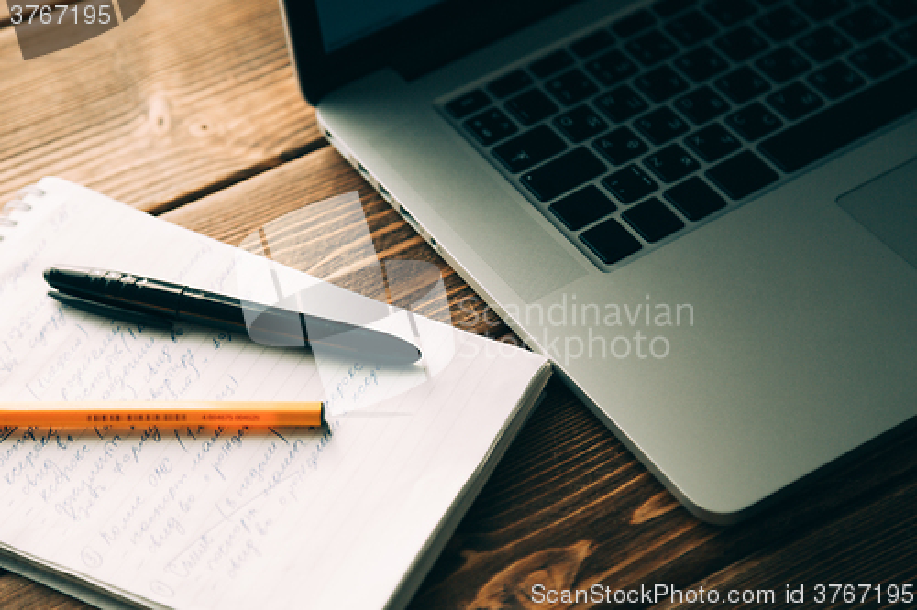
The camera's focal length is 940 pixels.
Physically, the keyboard key at (563,174) is about three centimetres in length.
The real width of the black pen at (217,312) is roughly one centimetre.
The maximum extent of the pen clip at (110,310) is roughly four centimetres.
From one end to the other, the black pen at (217,312) is roughly thirteen centimetres.
